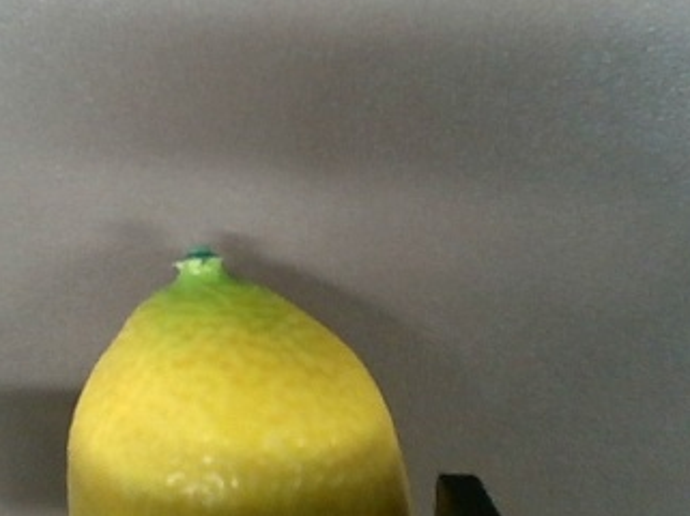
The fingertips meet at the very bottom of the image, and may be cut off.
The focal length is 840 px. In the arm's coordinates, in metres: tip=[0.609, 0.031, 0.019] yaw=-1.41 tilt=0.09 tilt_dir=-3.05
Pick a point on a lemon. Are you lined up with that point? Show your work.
Lemon: at (241, 486)
Where the gripper would land: (190, 513)
Error right in the image: about 0.011 m
Error up in the image: about 0.024 m
Image right, in the arm's axes = (cos(yaw), sin(yaw)) = (cos(-1.41), sin(-1.41)) = (0.160, -0.987)
Image up, in the arm's axes = (-sin(yaw), cos(yaw)) = (0.987, 0.160)
Move = error right * image right + error up * image up = 0.011 * (0.160, -0.987) + 0.024 * (0.987, 0.160) = (0.025, -0.007) m
New position = tip + move = (0.609, 0.031) + (0.025, -0.007) = (0.634, 0.024) m
Distance to move = sqrt(0.025^2 + (-0.007)^2) = 0.026 m
Lined up (within 0.02 m)? 0.026 >= 0.02, so no
